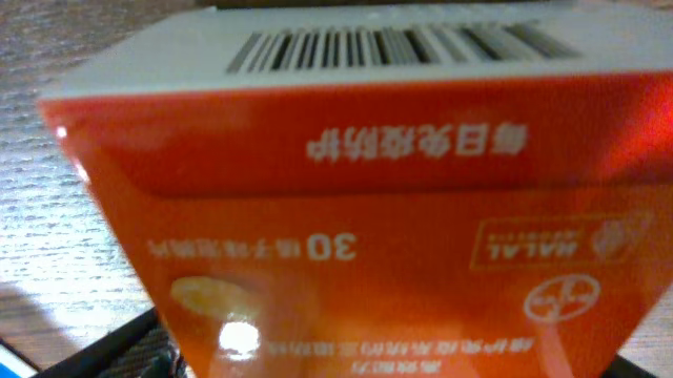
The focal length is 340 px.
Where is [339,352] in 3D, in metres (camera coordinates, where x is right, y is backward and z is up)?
(0.001, -0.055, -0.027)

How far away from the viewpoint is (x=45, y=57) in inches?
2.59

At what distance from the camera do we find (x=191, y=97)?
0.037 meters

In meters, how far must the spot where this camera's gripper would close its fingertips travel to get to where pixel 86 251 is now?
0.072

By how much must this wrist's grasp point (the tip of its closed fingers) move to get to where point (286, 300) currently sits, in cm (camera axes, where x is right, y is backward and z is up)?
(-0.7, 4.5, 1.8)

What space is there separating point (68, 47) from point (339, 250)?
6.5 centimetres

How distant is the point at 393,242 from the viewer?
4.4 centimetres

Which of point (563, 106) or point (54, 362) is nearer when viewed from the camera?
point (563, 106)

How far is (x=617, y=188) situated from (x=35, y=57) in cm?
9.9

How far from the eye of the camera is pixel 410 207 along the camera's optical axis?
0.137ft

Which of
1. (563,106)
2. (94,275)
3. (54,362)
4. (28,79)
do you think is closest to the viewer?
(563,106)

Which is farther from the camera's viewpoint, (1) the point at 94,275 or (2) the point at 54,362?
(2) the point at 54,362

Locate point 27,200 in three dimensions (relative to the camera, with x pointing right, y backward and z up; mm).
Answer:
(-78, -86, -3)

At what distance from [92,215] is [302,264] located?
0.073 meters

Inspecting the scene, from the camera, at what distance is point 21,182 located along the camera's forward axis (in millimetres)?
83

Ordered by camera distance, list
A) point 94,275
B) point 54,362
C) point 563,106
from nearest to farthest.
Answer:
point 563,106 → point 94,275 → point 54,362

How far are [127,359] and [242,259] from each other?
0.040 meters

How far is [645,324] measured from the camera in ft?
0.349

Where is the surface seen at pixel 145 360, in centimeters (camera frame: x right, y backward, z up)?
(-3.8, -6.8, -3.5)

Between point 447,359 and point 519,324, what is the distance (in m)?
0.012

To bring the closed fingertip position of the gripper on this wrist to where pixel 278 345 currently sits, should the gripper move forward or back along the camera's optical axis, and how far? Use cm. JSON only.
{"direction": "back", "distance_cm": 4.0}

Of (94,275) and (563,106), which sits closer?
(563,106)

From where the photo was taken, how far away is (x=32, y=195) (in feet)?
0.280

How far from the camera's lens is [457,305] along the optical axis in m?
0.049

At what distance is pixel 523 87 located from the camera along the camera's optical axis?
3.5 centimetres

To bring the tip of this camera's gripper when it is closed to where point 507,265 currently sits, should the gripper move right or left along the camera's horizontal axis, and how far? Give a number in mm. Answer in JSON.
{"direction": "right", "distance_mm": 23}
